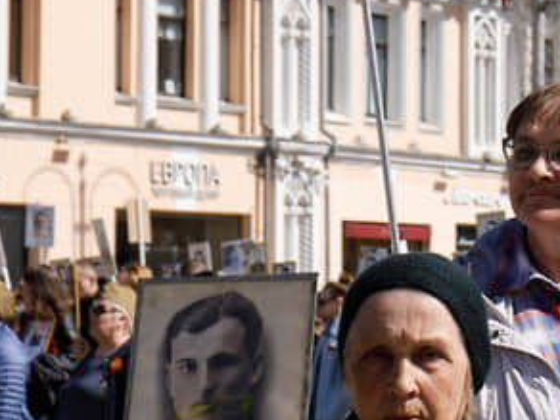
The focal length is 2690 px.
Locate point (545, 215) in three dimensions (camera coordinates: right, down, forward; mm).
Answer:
(527, 12, 5315)

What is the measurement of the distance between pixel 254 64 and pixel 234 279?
135 ft

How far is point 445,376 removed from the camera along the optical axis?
3998 mm

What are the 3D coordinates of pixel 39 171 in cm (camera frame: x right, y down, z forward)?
(-364, -59, 4111)

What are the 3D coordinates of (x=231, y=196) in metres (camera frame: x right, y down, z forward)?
(-0.81, -0.22, 44.52)

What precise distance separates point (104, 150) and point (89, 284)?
23.3m

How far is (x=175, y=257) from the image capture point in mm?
42259

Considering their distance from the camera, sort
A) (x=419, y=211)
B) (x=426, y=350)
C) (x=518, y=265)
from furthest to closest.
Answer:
(x=419, y=211), (x=518, y=265), (x=426, y=350)

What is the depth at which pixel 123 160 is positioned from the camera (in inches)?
1678

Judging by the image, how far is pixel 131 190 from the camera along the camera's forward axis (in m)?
42.7

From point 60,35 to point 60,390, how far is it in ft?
88.9

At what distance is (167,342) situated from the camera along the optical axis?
4100 millimetres

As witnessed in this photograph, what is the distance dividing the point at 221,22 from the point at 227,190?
114 inches

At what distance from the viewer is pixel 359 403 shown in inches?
158

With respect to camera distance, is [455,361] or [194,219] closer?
[455,361]

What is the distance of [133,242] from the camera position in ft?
128

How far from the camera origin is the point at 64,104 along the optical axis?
137 feet

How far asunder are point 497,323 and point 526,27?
153 feet

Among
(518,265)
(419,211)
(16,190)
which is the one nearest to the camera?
(518,265)

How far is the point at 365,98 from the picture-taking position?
156ft

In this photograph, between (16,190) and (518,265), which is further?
(16,190)

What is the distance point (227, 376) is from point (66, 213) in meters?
37.5

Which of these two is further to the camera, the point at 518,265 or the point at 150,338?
the point at 518,265
